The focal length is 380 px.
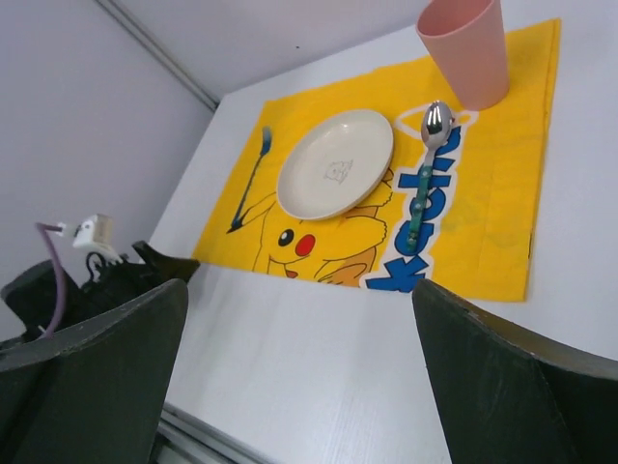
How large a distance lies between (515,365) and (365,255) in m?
0.390

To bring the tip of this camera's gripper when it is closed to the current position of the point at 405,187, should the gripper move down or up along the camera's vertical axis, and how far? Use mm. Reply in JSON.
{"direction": "up", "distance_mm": 82}

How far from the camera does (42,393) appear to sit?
6.7cm

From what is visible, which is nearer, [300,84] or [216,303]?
[216,303]

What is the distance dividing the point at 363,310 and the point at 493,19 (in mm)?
335

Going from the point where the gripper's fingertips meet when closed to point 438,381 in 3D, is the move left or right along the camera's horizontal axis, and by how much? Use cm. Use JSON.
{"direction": "right", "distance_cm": 4.6}

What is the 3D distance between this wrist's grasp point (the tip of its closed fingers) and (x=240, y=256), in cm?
47.4

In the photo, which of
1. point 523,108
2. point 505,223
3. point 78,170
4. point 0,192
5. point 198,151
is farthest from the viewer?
point 198,151

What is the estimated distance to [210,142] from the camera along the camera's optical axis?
35.30 inches

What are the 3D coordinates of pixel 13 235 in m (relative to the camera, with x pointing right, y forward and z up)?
(-0.563, 0.711, 0.000)

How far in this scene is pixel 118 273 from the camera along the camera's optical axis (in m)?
0.535

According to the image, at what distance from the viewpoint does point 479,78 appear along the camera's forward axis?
0.433 m

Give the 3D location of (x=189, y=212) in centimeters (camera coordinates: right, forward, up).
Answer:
(-24.8, 78.7, 4.8)

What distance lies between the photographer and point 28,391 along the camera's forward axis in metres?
0.063

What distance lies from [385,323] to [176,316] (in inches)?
12.23

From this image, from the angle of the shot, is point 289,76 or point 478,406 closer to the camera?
point 478,406

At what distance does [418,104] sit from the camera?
0.544m

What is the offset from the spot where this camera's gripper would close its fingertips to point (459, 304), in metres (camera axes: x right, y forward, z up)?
(0.049, -0.036, -0.001)

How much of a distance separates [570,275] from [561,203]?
2.99 inches

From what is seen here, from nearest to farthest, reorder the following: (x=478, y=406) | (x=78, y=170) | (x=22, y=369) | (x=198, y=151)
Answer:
(x=22, y=369), (x=478, y=406), (x=78, y=170), (x=198, y=151)

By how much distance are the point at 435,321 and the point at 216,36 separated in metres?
0.884

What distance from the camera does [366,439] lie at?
1.184 feet

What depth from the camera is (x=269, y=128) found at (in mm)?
759

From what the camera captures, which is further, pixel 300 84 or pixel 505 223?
pixel 300 84

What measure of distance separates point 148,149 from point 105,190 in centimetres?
14.6

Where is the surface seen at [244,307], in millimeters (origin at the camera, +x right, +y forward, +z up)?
(-93, 549, -105)

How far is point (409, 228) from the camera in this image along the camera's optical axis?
0.443 m
